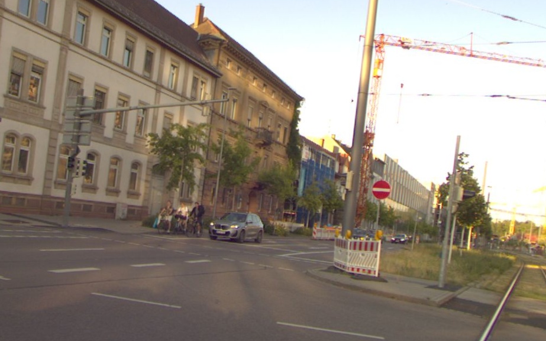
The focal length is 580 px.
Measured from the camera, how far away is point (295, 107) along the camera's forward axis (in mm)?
68195

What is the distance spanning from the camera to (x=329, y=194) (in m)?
72.9

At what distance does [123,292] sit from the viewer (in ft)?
30.4

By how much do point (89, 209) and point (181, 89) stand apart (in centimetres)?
1296

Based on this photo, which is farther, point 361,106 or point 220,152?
point 220,152

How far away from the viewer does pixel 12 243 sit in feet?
51.4

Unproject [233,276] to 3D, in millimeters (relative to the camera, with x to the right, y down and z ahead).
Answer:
(-965, 2508, 14154)

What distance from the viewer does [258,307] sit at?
31.4ft

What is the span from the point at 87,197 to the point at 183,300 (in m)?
26.3

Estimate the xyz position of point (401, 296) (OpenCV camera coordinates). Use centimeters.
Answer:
(281, 272, 1324)

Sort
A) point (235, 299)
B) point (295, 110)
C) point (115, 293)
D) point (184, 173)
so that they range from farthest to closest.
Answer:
point (295, 110) → point (184, 173) → point (235, 299) → point (115, 293)

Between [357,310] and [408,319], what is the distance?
889 mm

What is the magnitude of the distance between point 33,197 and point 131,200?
375 inches

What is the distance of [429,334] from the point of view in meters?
9.23

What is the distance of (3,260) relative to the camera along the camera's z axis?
37.8 feet

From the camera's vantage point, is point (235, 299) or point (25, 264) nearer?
point (235, 299)

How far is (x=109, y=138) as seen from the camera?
3549 cm

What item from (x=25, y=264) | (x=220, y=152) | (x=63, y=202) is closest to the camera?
(x=25, y=264)

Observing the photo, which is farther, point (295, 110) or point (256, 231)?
point (295, 110)

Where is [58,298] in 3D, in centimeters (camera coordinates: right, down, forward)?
(-306, 176, 796)

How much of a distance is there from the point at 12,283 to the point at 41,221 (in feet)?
63.3

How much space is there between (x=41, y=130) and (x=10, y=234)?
1225 cm

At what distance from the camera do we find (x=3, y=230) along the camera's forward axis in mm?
19878
